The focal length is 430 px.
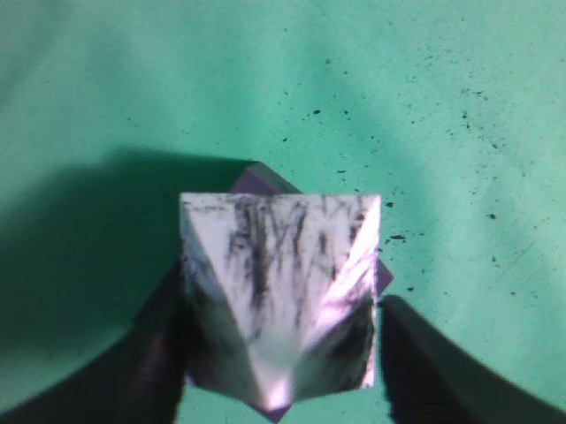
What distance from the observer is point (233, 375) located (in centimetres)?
10.0

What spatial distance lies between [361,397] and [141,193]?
0.14 m

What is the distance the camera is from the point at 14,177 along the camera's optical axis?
20.4 centimetres

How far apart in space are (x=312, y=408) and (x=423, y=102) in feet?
0.51

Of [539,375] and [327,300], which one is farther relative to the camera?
[539,375]

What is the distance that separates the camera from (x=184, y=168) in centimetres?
20.2

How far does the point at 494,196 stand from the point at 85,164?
0.19 meters

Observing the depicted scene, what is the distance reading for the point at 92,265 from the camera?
0.21 m

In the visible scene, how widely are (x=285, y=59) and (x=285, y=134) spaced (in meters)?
0.03

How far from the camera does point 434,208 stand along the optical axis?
203 mm

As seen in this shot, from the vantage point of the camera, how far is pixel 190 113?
20.2 centimetres

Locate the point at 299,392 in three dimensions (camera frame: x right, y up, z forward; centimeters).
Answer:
(0.3, -4.4, 9.8)

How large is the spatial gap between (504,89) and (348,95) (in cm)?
7.0

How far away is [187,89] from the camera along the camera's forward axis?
0.660 ft

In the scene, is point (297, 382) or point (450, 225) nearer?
point (297, 382)

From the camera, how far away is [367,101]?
0.656 feet

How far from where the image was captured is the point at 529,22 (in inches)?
7.66

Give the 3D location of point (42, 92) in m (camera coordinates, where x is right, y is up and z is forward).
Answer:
(-0.112, 0.048, 0.202)

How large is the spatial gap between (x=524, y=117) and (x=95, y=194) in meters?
0.20

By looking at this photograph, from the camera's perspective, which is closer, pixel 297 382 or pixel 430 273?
pixel 297 382

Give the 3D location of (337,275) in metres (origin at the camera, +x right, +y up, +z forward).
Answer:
(0.013, -0.019, 0.106)
